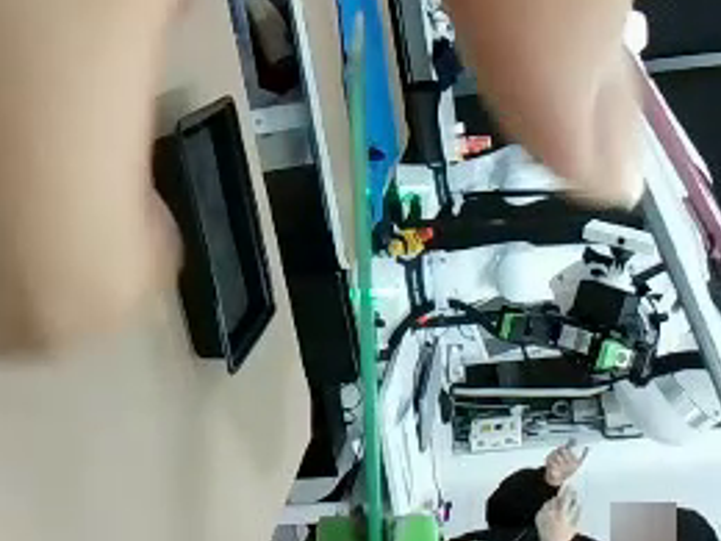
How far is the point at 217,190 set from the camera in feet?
2.570

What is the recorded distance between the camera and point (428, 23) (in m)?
3.861

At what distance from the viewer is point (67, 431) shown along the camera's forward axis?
52.7 cm

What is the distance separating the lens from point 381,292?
203.2cm

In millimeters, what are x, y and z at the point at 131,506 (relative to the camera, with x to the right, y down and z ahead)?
(-140, 143, 593)

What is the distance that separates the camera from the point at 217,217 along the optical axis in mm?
775

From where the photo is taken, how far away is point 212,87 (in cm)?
84.6

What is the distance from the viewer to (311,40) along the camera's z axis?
179.5cm

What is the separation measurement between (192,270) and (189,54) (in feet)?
0.642

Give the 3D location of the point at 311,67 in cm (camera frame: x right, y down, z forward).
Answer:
(-8.8, -36.4, 178.4)

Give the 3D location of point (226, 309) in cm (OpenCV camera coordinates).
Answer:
(-10.3, 3.0, 76.8)

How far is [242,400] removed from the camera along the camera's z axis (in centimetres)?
82.0

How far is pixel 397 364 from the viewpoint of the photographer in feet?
7.259
